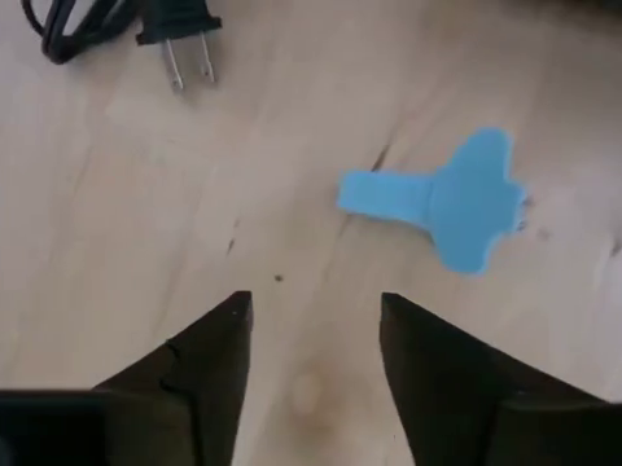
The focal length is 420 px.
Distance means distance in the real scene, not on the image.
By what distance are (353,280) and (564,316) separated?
2.95 inches

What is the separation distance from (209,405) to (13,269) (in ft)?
0.408

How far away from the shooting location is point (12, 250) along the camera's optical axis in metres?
0.145

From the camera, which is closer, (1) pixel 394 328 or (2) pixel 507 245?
(1) pixel 394 328

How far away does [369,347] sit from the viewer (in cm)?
15.1

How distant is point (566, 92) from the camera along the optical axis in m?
0.153

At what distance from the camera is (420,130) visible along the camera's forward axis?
151 millimetres

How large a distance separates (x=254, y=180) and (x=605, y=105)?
125 millimetres

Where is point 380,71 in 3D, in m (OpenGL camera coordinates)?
(0.024, 0.057, -0.150)

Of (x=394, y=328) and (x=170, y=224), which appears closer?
(x=394, y=328)

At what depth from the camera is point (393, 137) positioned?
5.94 inches

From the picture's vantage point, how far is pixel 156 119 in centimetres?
14.7

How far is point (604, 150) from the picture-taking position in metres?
0.154

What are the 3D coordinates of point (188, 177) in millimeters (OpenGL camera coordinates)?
(-44, 20, -148)

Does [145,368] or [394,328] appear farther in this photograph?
[394,328]

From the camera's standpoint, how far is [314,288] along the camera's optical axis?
0.150m

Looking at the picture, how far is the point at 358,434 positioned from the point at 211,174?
10.7cm

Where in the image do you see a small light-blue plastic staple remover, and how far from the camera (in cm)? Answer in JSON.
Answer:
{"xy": [446, 206], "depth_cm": 11.5}
